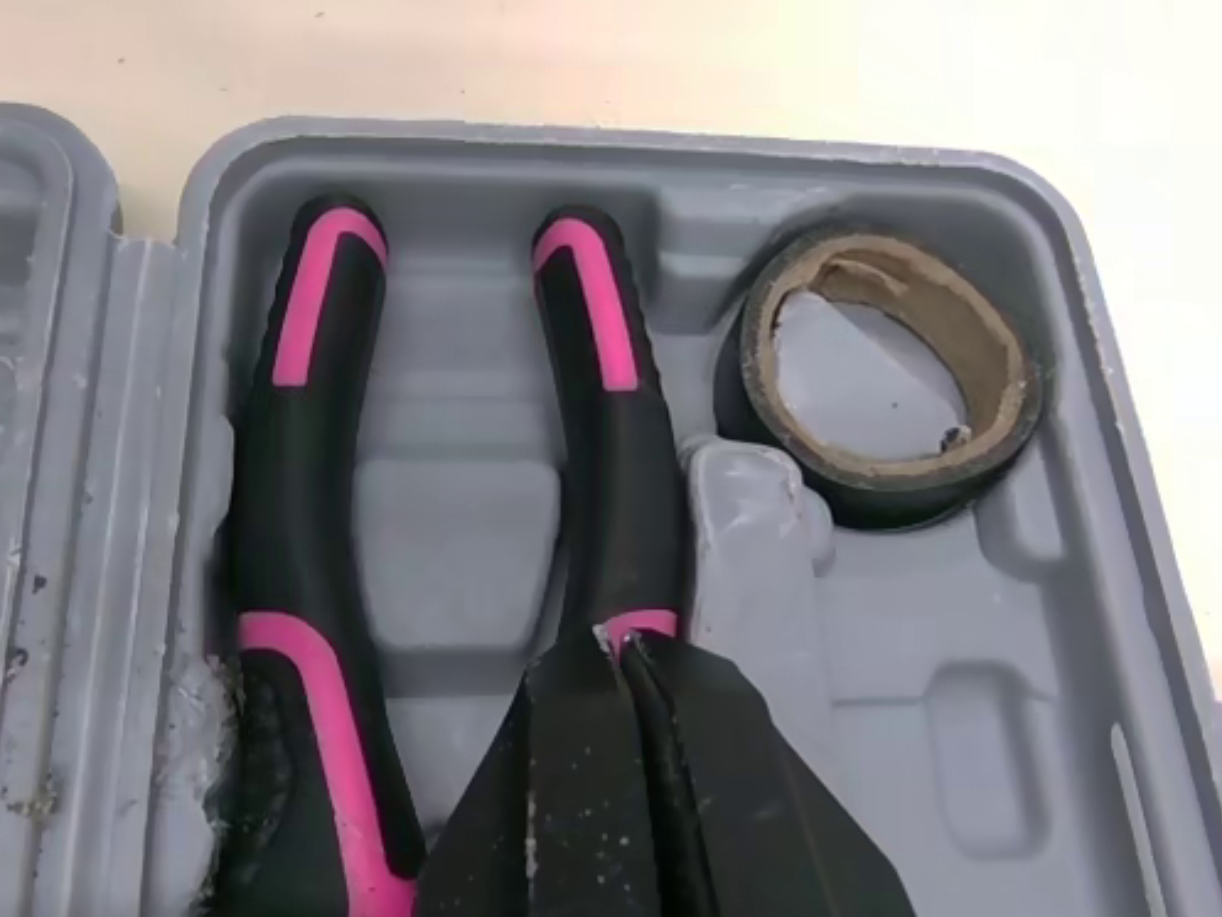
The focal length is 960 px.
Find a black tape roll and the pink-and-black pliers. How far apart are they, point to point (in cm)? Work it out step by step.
Black tape roll: pixel (891, 367), depth ≈ 13.2 cm
Pink-and-black pliers: pixel (311, 483), depth ≈ 10.9 cm
Offset across the image ≈ 7.6 cm
Depth offset = 13.2 − 10.9 = 2.3 cm
Total distance = √(offset across the image² + depth offset²) = √(7.6² + 2.3²) = 7.9 cm
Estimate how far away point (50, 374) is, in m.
0.108
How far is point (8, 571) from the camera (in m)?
0.099
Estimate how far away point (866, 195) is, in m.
0.129
